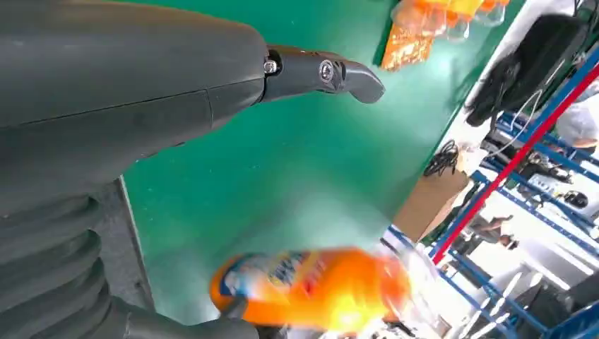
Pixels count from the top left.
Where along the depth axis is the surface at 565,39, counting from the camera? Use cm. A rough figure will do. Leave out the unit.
79
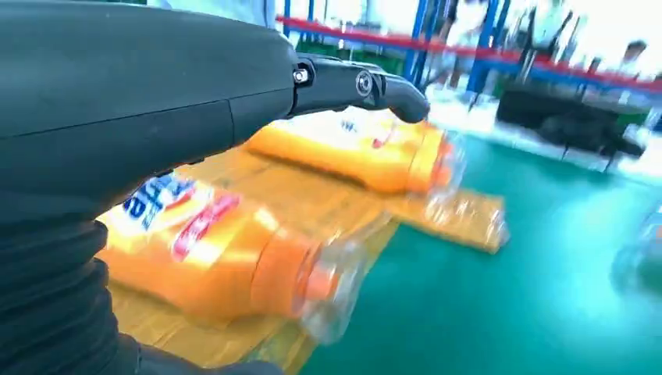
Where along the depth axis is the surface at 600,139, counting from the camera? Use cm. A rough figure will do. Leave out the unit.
73
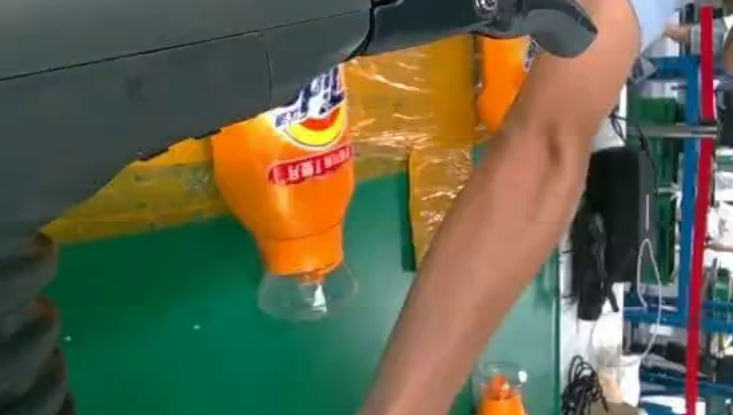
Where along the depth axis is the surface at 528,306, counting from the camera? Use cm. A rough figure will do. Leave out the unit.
88
